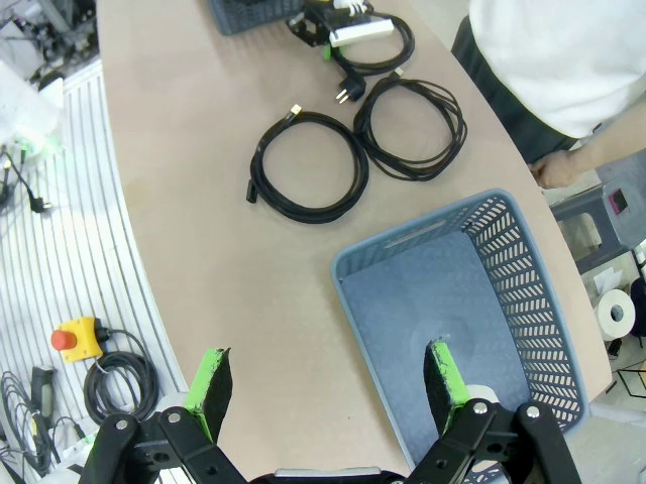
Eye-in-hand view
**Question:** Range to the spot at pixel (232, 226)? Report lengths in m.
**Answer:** 0.495 metres, roughly.

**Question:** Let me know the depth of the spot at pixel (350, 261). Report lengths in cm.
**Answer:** Roughly 40.2 centimetres from the viewpoint.

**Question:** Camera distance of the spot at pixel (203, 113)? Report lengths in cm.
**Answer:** The camera is 53.3 centimetres from the spot at pixel (203, 113).

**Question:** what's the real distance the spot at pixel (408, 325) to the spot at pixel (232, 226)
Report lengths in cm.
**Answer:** Around 27.3 centimetres, point to point.

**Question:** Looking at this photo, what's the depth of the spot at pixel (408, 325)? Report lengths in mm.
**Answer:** 464 millimetres, roughly.

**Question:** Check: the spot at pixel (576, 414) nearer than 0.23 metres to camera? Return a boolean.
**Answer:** False

